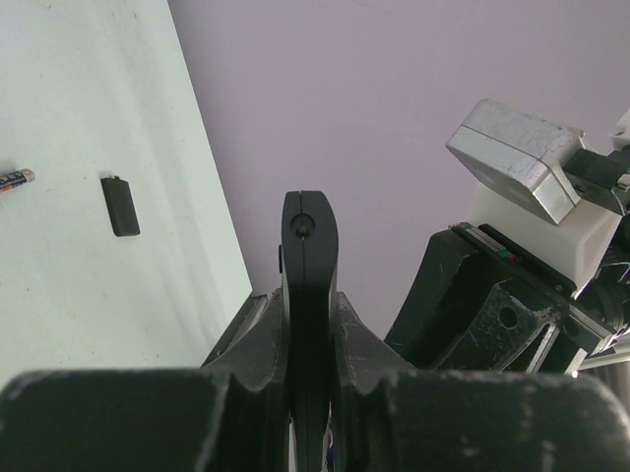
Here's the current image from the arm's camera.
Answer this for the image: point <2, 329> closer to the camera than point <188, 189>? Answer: Yep.
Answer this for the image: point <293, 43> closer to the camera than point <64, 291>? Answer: Nope.
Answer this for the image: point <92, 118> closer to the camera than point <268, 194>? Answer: Yep.
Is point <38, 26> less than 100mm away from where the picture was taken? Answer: Nope.
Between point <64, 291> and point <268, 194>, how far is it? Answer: They're about 546mm apart.
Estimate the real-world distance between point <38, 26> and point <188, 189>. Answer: Close to 269mm.
